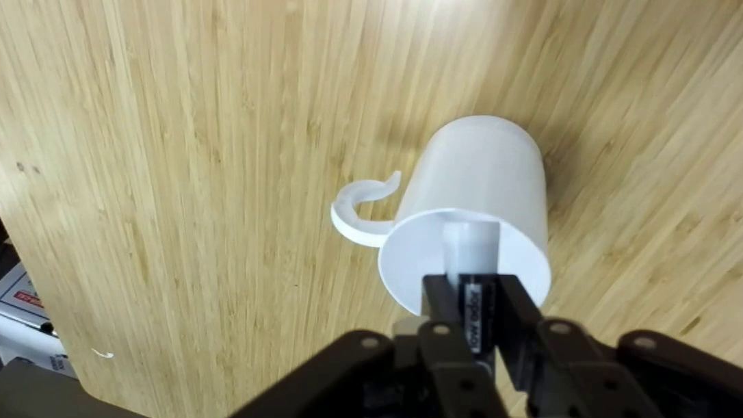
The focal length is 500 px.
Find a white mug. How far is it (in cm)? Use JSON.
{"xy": [476, 182], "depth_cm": 20.5}
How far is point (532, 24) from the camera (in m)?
0.220
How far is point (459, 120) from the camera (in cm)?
25.4
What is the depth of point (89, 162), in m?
0.349
